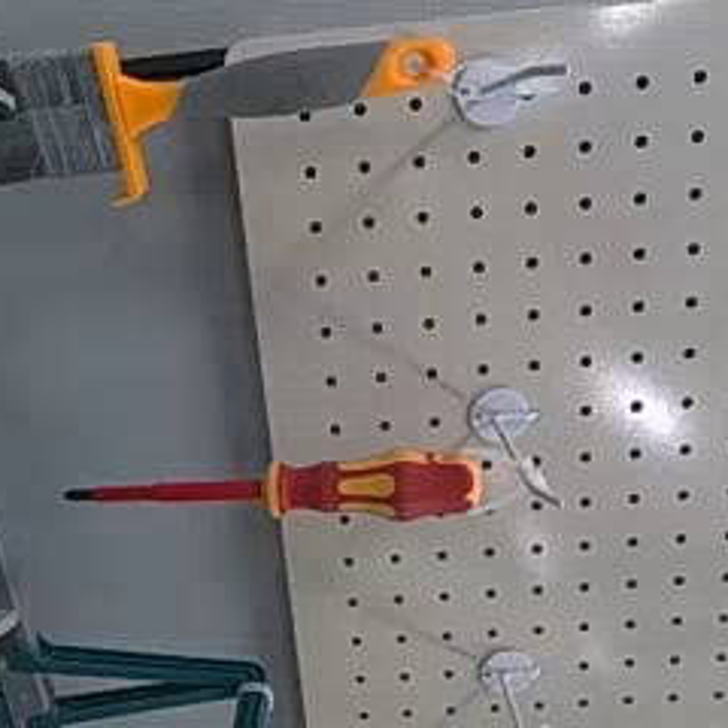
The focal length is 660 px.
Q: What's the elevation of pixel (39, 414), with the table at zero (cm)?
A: 0.0 cm
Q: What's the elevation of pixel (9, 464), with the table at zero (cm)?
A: 0.0 cm
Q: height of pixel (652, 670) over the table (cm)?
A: 2.7 cm
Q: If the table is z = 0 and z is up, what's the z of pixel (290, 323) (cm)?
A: 2.8 cm
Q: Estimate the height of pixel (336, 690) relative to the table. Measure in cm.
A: 2.9 cm
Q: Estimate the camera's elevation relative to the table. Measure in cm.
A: 39.4 cm
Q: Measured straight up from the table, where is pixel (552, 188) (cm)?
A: 2.7 cm
